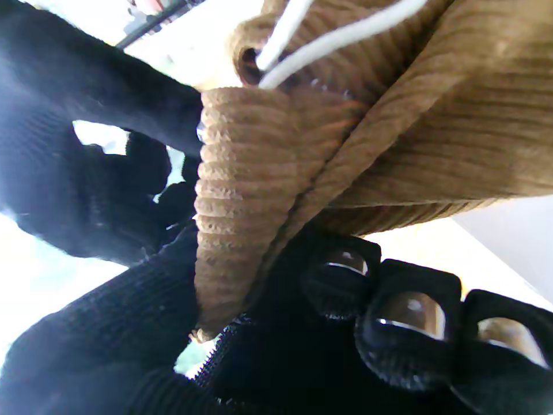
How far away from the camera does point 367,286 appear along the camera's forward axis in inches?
3.68

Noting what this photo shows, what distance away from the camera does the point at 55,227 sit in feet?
0.43

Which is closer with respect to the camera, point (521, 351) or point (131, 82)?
point (521, 351)

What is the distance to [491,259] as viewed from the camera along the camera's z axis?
416mm

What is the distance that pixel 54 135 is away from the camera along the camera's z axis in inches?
4.62

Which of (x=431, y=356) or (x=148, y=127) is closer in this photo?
(x=431, y=356)

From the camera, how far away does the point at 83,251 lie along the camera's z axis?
13.7 cm

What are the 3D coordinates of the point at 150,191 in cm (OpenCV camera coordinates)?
(-6.2, -0.8, 16.1)

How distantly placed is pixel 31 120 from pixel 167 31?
1104 mm

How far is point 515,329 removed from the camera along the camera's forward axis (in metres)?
0.08

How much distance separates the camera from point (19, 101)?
0.359ft

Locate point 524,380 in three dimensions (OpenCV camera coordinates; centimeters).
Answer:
(6.1, 4.2, 7.1)

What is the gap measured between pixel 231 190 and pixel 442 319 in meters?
0.07

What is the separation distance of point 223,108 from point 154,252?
0.09 m

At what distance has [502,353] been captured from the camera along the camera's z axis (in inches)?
2.94

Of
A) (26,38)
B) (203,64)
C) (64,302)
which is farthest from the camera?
(203,64)
